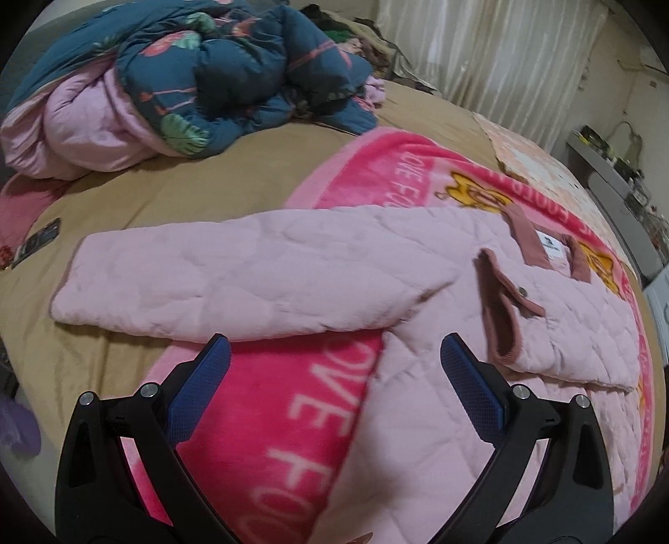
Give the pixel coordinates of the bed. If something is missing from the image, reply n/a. (x=138, y=197)
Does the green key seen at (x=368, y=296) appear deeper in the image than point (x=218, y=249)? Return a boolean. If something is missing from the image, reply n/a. n/a
